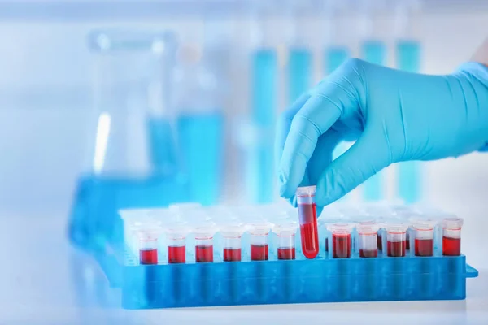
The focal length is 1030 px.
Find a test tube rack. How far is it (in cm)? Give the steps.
Pixel: (295, 280)
Opposite edges: (122, 285), (476, 273)
Size in the image = sqrt((476 - 122)**2 + (285 - 273)**2) = 354 px
Real size ~ 21.5 cm
Depth = focal length * real size / size in the image = 1030 * 21.5 / 354 = 62.6 cm
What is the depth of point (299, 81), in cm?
95.7
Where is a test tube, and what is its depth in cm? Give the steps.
Pixel: (308, 220)
Opposite edges: (305, 186), (311, 257)
Size in the image = sqrt((311 - 305)**2 + (257 - 186)**2) = 71 px
Real size ~ 4.4 cm
Depth = focal length * real size / size in the image = 1030 * 4.4 / 71 = 63.8 cm
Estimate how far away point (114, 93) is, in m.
0.864
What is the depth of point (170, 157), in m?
0.864
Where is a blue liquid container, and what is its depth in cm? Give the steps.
Pixel: (126, 137)
Opposite edges: (102, 253), (142, 32)
Size in the image = sqrt((142 - 102)**2 + (253 - 32)**2) = 225 px
Real size ~ 18.5 cm
Depth = focal length * real size / size in the image = 1030 * 18.5 / 225 = 84.7 cm
